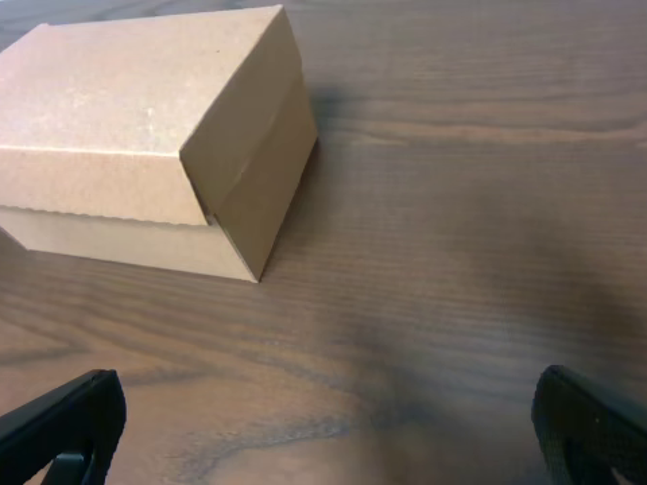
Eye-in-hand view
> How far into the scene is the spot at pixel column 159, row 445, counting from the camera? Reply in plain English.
The spot at pixel column 159, row 445 lies at roughly 0.213 m from the camera.
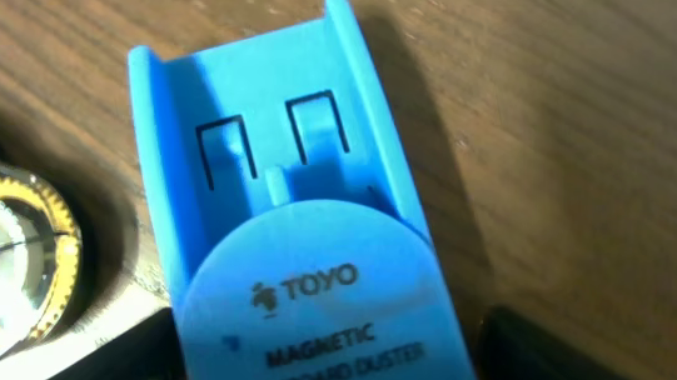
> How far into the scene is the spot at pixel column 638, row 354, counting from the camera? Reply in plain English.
The spot at pixel column 638, row 354 lies at roughly 0.100 m from the camera.
